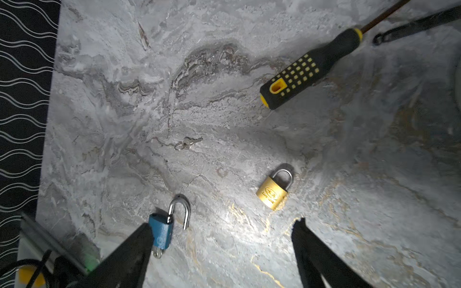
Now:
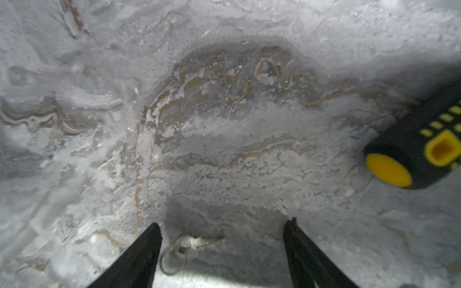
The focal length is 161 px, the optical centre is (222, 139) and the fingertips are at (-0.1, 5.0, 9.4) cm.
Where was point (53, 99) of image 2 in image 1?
[137, 80]
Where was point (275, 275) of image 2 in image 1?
[222, 157]
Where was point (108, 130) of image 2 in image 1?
[157, 93]
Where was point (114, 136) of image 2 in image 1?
[160, 95]
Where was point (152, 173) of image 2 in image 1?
[174, 111]
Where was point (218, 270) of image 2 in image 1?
[199, 154]
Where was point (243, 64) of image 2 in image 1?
[214, 55]
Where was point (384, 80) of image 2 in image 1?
[283, 55]
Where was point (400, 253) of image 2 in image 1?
[281, 148]
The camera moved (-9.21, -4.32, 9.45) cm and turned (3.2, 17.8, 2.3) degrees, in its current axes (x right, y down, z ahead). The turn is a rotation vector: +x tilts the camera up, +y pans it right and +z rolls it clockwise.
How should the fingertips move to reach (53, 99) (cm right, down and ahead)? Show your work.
Same point in image 1: (137, 80)
Lens distortion: small, but non-square pixels can throw off triangulation
Estimated depth ≈ 12.0 cm
Right of the camera ≈ -12.6 cm
Down from the camera ≈ -2.8 cm
From the fingertips = (right, down, depth) − fingertips = (-12.6, -2.8, 12.0) − (-0.1, 5.0, 9.4) = (-12.5, -7.8, 2.6) cm
Between the fingers? no
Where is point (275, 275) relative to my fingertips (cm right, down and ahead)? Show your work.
Same point in image 1: (222, 157)
Lens distortion: small
With the camera's turn undone = (222, 157) rotated by (-3.2, -17.8, -2.3) degrees = (171, 168)
Disparity in y = 168 − 275 = -107 px
Pixels from centre = 168 − 139 = 29 px
Depth = (focal length × move down − pixels from centre × move ahead) / disparity = (161 × (-4.32) − 29 × 9.45) / (-107) = (-695.52 − 274.05) / (-107) = -969.57 / (-107) = 9.1 cm
Right of the camera ≈ 3.0 cm
Down from the camera ≈ 7.2 cm
From the fingertips = (right, down, depth) − fingertips = (3.0, 7.2, 9.1) − (-0.1, 5.0, 9.4) = (3.1, 2.2, -0.3) cm
Between the fingers? maybe
